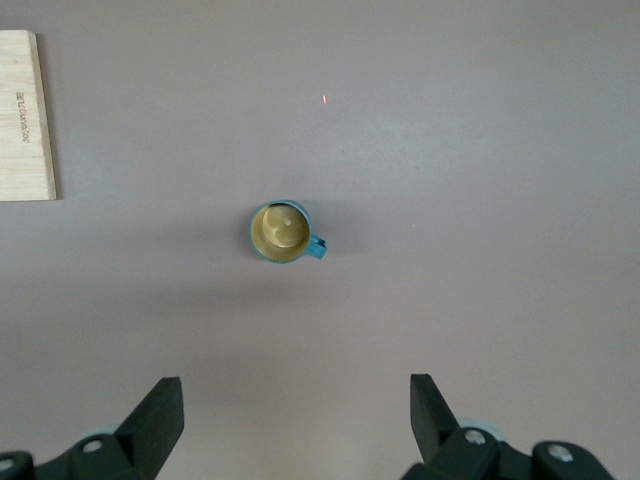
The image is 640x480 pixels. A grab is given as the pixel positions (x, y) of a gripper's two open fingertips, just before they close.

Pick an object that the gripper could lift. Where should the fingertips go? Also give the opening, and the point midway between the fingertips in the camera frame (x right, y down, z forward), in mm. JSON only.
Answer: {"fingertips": [[291, 243], [302, 262]], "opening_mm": 32, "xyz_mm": [-38, 17, 575]}

